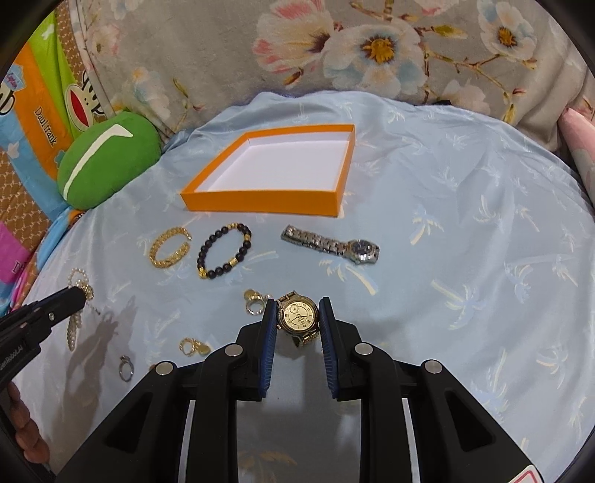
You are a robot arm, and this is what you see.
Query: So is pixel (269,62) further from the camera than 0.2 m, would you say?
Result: yes
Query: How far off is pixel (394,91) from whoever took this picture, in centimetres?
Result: 38.4 cm
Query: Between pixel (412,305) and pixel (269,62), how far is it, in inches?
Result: 20.4 in
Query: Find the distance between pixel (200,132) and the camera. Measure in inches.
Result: 19.3 in
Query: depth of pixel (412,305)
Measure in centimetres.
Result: 15.1 cm
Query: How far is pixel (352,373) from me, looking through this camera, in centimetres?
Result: 6.7 cm
